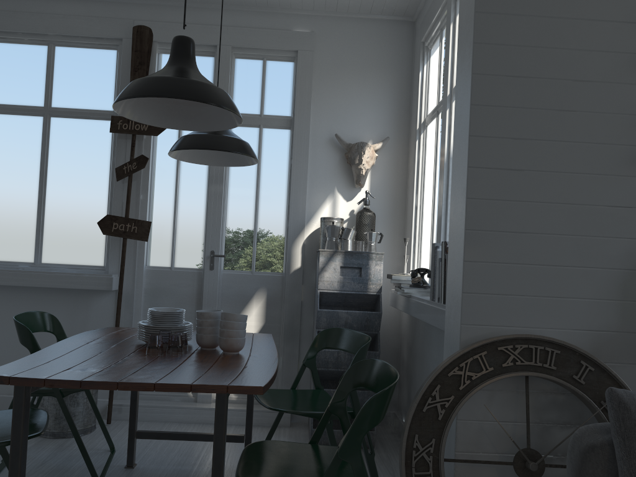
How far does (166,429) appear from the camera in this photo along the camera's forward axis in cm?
447

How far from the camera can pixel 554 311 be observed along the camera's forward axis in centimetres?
259

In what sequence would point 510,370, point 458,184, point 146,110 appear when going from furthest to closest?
point 146,110, point 458,184, point 510,370

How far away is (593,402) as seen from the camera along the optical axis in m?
2.46

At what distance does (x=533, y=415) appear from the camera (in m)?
2.58

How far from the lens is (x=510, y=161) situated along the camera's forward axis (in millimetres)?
2604

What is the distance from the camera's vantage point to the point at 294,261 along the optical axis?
16.0 feet

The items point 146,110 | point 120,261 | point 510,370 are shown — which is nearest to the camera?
point 510,370

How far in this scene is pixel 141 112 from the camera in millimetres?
3002

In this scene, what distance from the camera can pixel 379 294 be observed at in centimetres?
427

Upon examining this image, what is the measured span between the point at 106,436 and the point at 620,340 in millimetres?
3343

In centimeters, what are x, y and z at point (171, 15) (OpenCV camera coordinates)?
(-131, -208, 491)

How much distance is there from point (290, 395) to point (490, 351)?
142 cm

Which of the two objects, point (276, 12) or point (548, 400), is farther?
point (276, 12)

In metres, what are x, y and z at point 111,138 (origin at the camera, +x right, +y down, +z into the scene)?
(-1.85, -0.99, 4.93)

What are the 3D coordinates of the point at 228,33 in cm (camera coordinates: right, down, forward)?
(-80, -191, 491)

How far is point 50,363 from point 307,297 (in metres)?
2.72

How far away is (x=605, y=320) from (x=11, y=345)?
4614mm

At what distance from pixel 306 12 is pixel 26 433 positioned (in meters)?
4.12

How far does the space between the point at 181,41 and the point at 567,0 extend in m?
1.90

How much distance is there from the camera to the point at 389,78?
4.97 metres

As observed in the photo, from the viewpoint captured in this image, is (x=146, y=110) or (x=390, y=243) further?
(x=390, y=243)

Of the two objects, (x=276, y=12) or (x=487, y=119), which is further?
(x=276, y=12)
